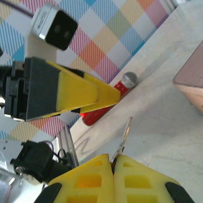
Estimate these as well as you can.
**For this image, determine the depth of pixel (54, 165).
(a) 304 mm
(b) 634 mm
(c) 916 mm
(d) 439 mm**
(d)

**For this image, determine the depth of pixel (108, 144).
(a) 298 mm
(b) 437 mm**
(b)

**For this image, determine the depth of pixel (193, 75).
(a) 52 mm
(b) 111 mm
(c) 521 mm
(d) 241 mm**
(d)

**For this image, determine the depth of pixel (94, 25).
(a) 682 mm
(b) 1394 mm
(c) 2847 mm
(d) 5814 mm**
(a)

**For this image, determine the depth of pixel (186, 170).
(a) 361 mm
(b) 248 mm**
(b)

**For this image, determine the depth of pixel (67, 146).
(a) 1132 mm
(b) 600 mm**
(b)

